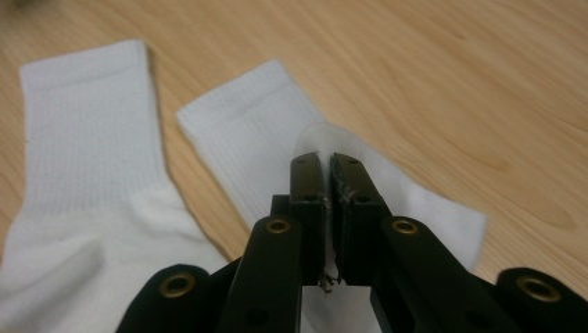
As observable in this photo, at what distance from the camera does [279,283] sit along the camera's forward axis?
0.056 meters

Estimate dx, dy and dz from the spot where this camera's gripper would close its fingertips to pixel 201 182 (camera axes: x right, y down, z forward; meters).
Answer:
(-0.058, 0.000, 0.050)

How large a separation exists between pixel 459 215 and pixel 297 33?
15.0 cm

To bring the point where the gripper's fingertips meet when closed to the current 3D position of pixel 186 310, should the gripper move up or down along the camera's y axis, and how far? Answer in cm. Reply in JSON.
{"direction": "down", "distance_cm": 1.7}

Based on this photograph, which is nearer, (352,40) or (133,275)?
(133,275)

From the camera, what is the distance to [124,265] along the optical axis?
141mm

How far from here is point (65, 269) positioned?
0.453 feet

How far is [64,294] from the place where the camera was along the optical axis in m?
0.134

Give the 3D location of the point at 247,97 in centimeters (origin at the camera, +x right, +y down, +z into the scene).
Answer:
(-2.7, -4.2, 18.1)

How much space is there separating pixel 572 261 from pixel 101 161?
251mm

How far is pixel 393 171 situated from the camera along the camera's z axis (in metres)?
0.166

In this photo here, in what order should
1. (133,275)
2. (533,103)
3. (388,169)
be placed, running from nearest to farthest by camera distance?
(133,275)
(388,169)
(533,103)

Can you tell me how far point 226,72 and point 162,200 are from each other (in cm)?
8.8

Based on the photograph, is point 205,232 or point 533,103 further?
point 533,103

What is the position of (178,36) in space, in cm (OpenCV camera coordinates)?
(-7.6, -8.6, 19.8)

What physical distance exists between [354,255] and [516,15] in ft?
0.796

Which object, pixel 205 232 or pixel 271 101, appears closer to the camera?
pixel 205 232

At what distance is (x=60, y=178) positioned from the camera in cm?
15.8

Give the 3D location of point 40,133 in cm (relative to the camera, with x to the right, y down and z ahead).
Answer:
(-14.1, -1.9, 16.7)

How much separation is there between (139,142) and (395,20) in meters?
0.187

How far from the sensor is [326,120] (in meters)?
0.179

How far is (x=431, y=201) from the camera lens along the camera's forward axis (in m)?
0.160

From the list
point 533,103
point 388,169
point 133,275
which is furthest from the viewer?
point 533,103

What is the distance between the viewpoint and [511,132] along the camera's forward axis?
181mm

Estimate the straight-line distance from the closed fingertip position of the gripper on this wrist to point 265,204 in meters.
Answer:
0.053

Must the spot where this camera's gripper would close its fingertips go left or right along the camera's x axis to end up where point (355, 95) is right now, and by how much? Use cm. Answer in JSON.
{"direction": "right", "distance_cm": 3.0}

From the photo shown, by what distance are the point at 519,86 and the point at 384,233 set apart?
0.620ft
